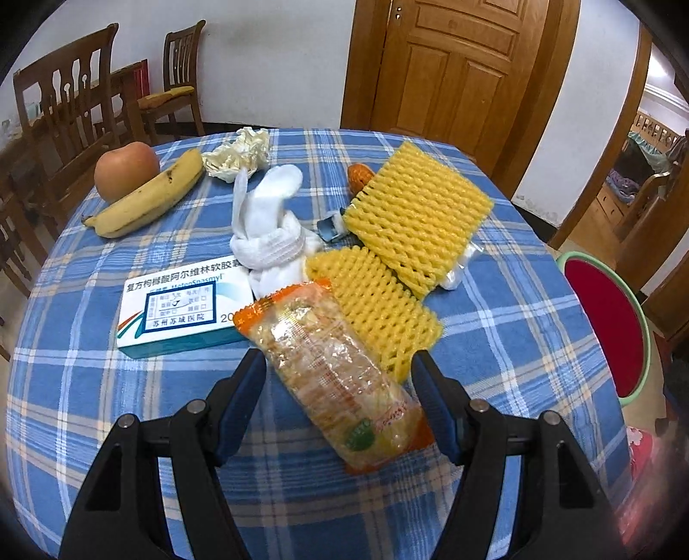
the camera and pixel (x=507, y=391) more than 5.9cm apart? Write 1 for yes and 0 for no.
1
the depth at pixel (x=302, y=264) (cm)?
~13.6cm
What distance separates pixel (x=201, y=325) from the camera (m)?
~0.122m
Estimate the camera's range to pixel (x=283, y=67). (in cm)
~103.6cm
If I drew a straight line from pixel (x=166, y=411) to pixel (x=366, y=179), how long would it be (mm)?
~211mm
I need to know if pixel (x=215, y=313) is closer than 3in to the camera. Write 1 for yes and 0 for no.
0
